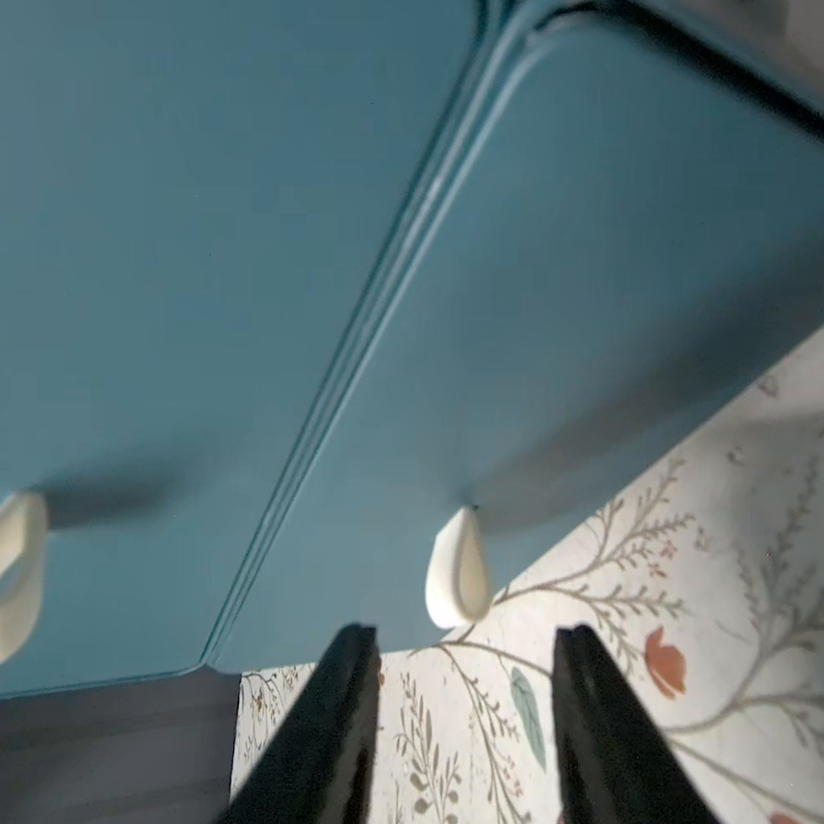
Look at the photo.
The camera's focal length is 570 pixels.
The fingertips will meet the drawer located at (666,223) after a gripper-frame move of 2 cm to the right, 7 cm up and 1 cm forward.
